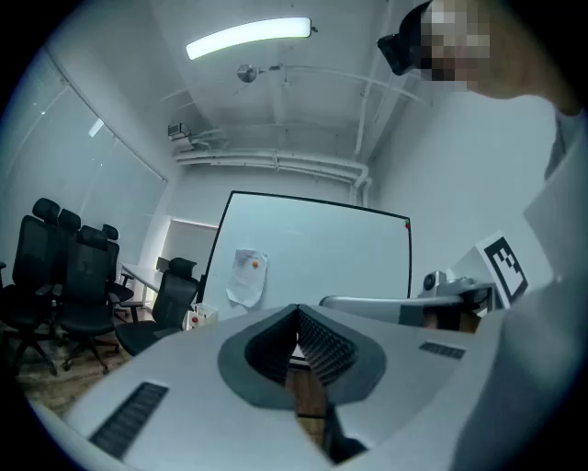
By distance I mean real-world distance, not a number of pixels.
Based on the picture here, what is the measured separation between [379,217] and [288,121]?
86.26 inches

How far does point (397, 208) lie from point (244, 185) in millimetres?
2226

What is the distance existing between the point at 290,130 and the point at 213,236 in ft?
7.225

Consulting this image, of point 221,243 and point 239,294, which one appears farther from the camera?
point 221,243

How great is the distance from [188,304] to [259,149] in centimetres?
209.8

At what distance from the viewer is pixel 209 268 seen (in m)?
0.727

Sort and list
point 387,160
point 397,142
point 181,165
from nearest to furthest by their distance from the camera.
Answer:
point 397,142 < point 387,160 < point 181,165

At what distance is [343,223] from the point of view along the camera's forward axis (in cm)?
76.2

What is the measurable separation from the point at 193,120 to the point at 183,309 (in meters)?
3.068

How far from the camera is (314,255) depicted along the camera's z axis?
2.359 feet

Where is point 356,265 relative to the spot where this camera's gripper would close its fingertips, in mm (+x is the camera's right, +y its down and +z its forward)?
(319, 108, 582)

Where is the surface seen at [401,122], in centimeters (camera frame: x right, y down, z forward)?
(150.4, -157.2, 132.1)

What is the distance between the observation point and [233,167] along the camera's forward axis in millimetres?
2242

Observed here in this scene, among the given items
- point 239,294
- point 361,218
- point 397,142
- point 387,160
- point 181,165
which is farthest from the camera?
point 181,165

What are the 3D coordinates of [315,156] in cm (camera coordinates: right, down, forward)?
(28.8, -106.3, 172.7)

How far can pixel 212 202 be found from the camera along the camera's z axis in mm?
2079

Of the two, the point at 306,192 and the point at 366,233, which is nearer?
the point at 366,233

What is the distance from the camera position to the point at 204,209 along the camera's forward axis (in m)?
2.061

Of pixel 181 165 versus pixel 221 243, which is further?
pixel 181 165

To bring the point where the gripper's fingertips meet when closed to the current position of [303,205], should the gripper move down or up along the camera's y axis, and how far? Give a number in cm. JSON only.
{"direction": "up", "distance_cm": 22.7}

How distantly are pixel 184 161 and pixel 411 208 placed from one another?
141.51 inches

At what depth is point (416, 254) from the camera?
3.418ft

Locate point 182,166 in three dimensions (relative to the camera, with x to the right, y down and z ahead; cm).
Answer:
(-224.7, -138.7, 216.7)

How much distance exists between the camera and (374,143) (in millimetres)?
1772

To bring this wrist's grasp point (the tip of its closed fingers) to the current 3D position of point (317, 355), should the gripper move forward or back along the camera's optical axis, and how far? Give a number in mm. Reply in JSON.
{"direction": "back", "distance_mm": 37}

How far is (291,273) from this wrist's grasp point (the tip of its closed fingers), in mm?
605

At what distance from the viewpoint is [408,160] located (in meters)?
1.261
